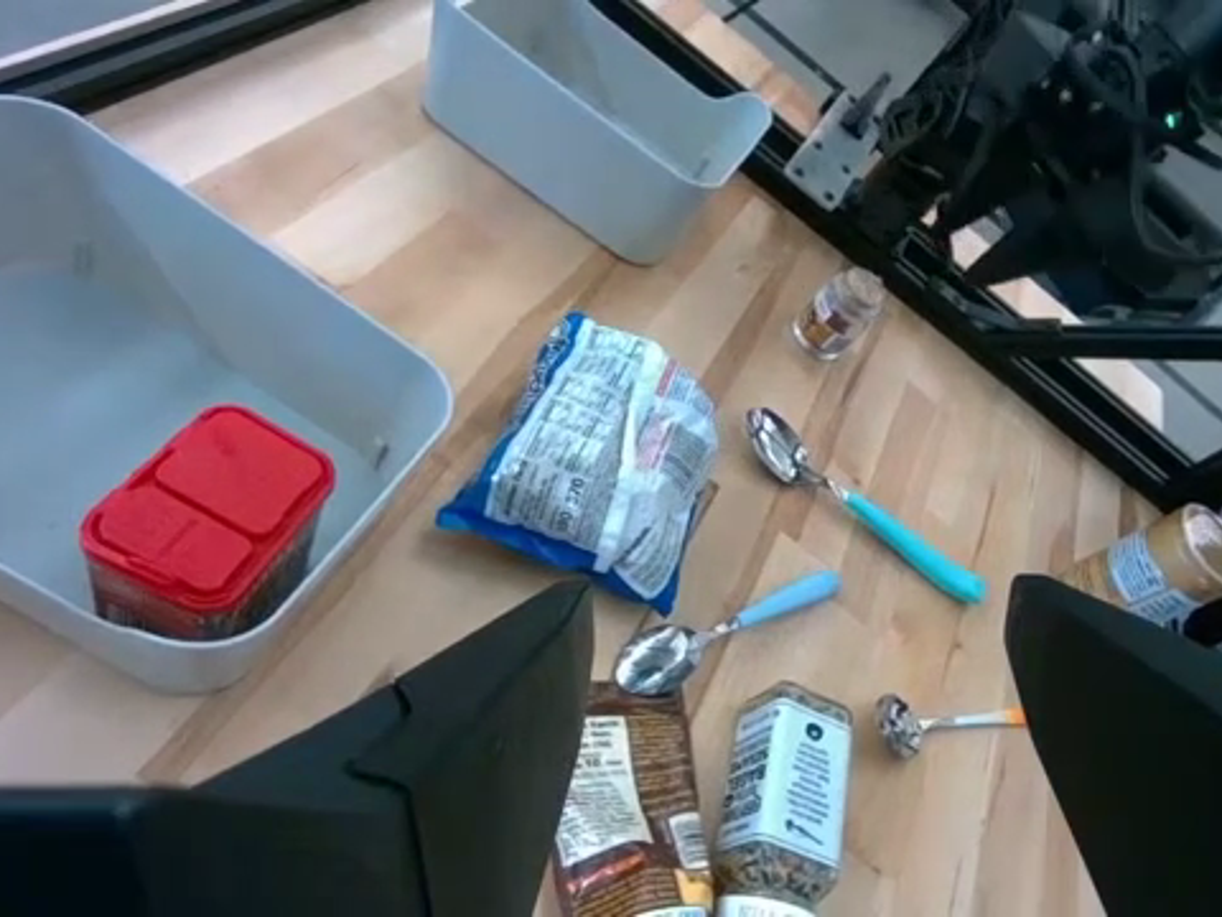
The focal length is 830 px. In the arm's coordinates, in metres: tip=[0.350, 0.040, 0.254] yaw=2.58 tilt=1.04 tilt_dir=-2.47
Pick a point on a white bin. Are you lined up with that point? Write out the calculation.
White bin: at (105, 317)
Spot straight below the gripper: (402, 877)
Offset right in the image ≈ -0.167 m
Offset up in the image ≈ 0.201 m
Image right, in the arm's axes = (cos(yaw), sin(yaw)) = (cos(2.58), sin(2.58)) = (-0.846, 0.533)
Image up, in the arm's axes = (-sin(yaw), cos(yaw)) = (-0.533, -0.846)
Move = offset right × image right + offset up × image up = -0.167 × (-0.846, 0.533) + 0.201 × (-0.533, -0.846) = (0.034, -0.259) m
Goal = tip + move = (0.350, 0.040) + (0.034, -0.259) = (0.384, -0.219) m
Length of the move = √(0.034² + (-0.259)²) = 0.261 m
Lined up (within 0.02 m)? 0.261 ≥ 0.02, so no
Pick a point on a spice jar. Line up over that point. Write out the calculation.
Spice jar: at (780, 839)
Spot straight below the gripper: (402, 877)
Offset right in the image ≈ 0.141 m
Offset up in the image ≈ 0.019 m
Image right, in the arm's axes = (cos(yaw), sin(yaw)) = (cos(2.58), sin(2.58)) = (-0.846, 0.533)
Image up, in the arm's axes = (-sin(yaw), cos(yaw)) = (-0.533, -0.846)
Move = offset right × image right + offset up × image up = 0.141 × (-0.846, 0.533) + 0.019 × (-0.533, -0.846) = (-0.129, 0.059) m
Goal = tip + move = (0.350, 0.040) + (-0.129, 0.059) = (0.221, 0.099) m
Length of the move = √((-0.129)² + 0.059²) = 0.142 m
Lined up before moving (within 0.02 m)? 0.142 ≥ 0.02, so no
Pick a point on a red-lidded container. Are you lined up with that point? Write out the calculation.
Red-lidded container: at (197, 533)
Spot straight below the gripper: (402, 877)
Offset right in the image ≈ -0.093 m
Offset up in the image ≈ 0.077 m
Image right, in the arm's axes = (cos(yaw), sin(yaw)) = (cos(2.58), sin(2.58)) = (-0.846, 0.533)
Image up, in the arm's axes = (-sin(yaw), cos(yaw)) = (-0.533, -0.846)
Move = offset right × image right + offset up × image up = -0.093 × (-0.846, 0.533) + 0.077 × (-0.533, -0.846) = (0.038, -0.115) m
Goal = tip + move = (0.350, 0.040) + (0.038, -0.115) = (0.388, -0.075) m
Length of the move = √(0.038² + (-0.115)²) = 0.121 m
Lined up (within 0.02 m)? 0.121 ≥ 0.02, so no
